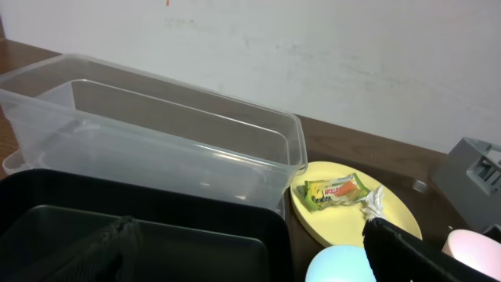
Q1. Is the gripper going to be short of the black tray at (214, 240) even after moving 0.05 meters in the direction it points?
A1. Yes.

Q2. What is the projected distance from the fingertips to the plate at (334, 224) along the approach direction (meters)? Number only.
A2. 0.181

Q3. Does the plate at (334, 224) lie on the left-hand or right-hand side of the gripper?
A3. right

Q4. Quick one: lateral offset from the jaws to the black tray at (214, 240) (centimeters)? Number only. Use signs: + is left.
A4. 4.0

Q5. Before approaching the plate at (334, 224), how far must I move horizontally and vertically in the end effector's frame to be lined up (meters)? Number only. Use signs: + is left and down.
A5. [-0.109, 0.172]

